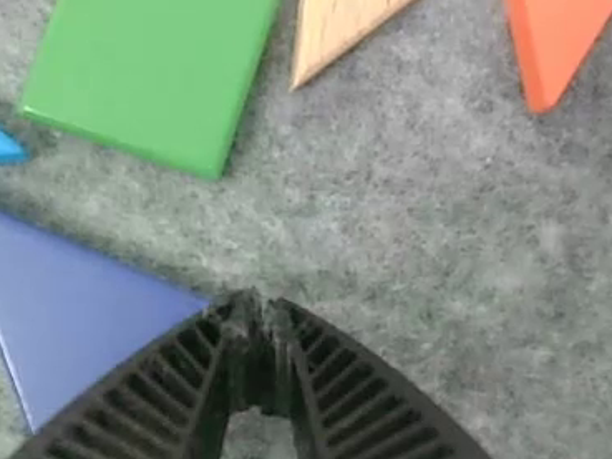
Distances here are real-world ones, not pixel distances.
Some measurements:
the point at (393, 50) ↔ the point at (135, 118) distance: 0.052m.
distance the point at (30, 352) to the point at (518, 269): 0.089m.
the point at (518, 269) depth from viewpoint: 0.146m.
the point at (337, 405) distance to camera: 0.099m.
